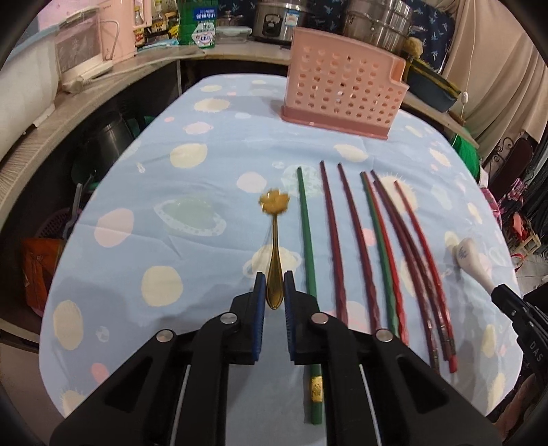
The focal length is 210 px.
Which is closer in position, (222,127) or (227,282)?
(227,282)

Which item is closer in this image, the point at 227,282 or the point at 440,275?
the point at 227,282

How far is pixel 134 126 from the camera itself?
465 mm

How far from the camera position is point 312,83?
0.24 metres

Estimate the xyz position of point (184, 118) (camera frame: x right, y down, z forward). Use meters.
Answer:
(-0.138, -0.159, 0.272)

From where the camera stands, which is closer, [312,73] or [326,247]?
[326,247]

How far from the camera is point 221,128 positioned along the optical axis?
26.1 cm

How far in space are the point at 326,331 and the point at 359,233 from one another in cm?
13.3

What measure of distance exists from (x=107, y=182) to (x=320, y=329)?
25.9cm

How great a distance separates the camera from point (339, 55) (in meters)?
0.20

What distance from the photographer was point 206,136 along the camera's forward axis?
246 mm

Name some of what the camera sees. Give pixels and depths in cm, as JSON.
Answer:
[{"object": "pink perforated utensil basket", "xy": [342, 92], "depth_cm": 24.5}, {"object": "gold flower-bowled spoon", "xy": [274, 240], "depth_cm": 17.1}]

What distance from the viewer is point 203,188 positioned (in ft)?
0.64

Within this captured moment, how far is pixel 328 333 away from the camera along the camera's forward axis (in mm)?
68

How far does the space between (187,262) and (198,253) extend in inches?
0.46

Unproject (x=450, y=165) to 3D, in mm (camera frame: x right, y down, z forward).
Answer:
(371, -121, 315)

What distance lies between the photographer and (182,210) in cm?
17.8

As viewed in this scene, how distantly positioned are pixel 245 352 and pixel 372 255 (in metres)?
0.15
